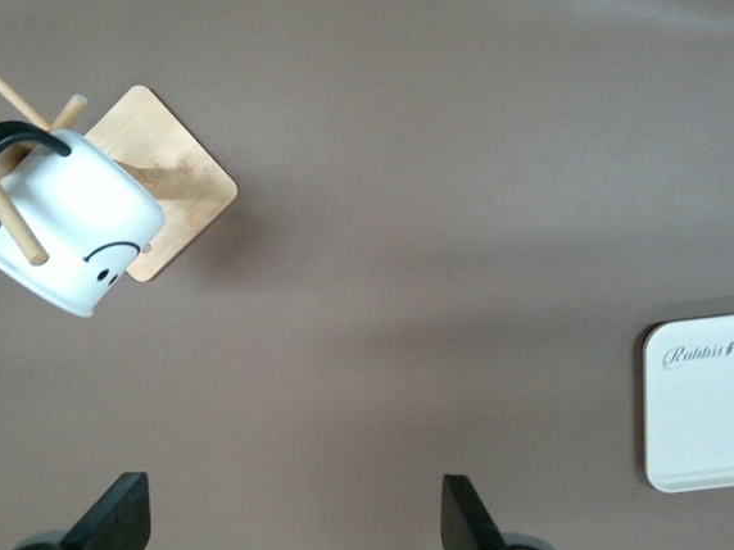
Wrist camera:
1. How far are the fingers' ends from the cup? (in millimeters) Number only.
216
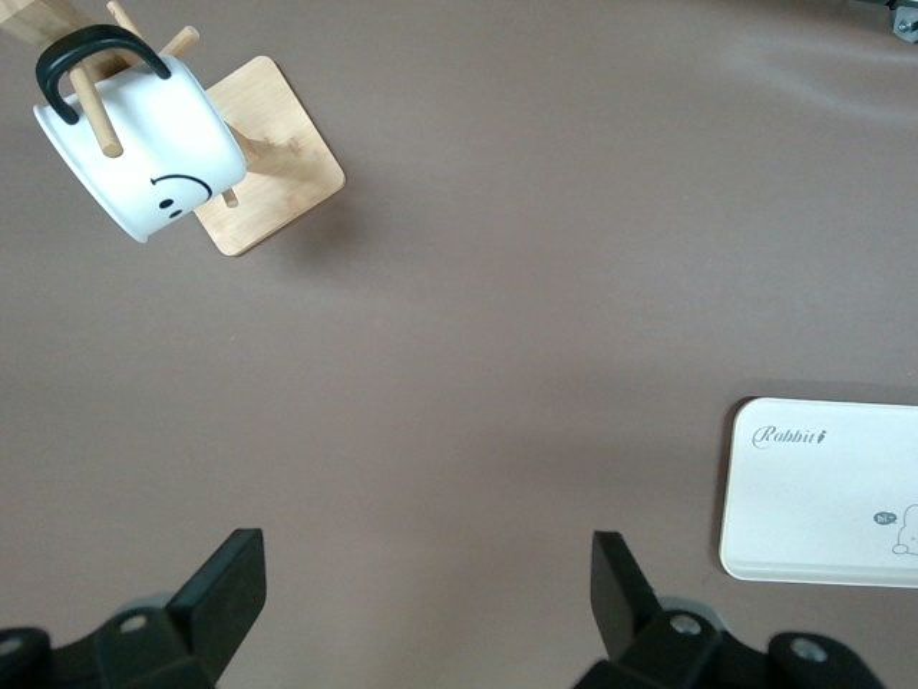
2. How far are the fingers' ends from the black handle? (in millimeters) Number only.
320
